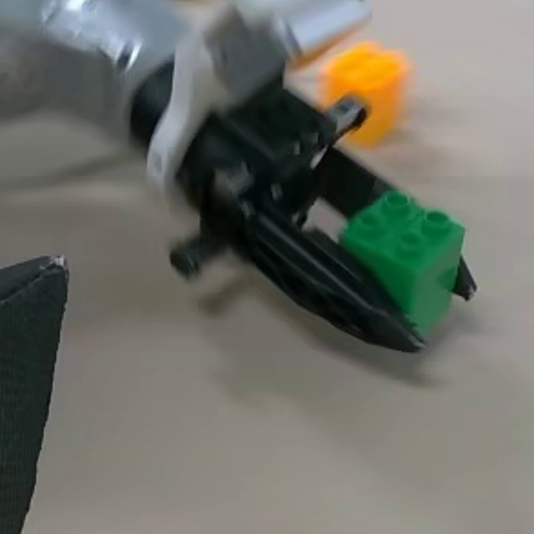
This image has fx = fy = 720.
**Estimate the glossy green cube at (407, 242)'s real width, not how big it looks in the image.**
Around 1.7 in

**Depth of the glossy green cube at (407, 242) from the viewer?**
Around 9.8 in

